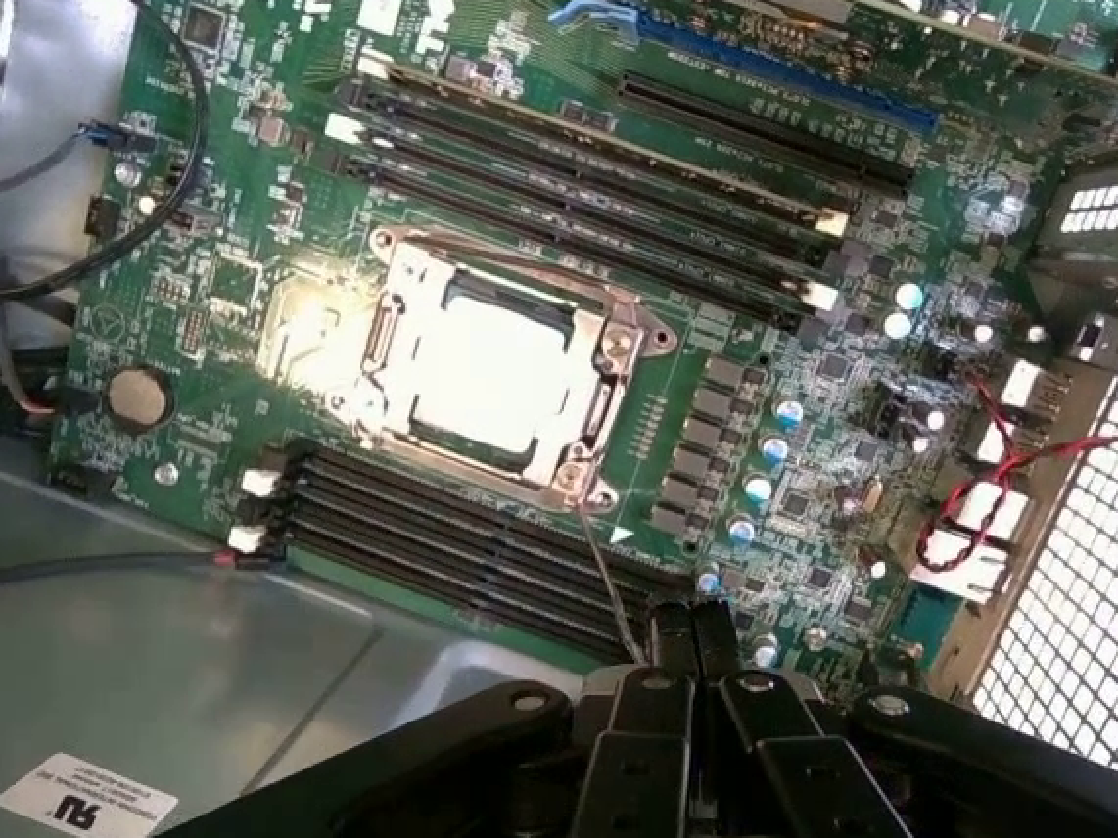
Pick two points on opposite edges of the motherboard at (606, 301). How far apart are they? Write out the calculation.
Real span ≈ 31.1 cm
Edge pixels: (81, 301), (1032, 301)
Span in the image = 1032 - 81 = 951 px
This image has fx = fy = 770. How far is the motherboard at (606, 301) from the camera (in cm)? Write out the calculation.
Depth = focal length · real span / span in the image = 770 · 31.1 / 951 = 25.2 cm
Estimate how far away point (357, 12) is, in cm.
23.6
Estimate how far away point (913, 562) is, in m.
0.223
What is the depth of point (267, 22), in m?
0.239
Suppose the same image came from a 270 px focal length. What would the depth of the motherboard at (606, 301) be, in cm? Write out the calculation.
Depth = focal length · real span / span in the image = 270 · 31.1 / 951 = 8.8 cm
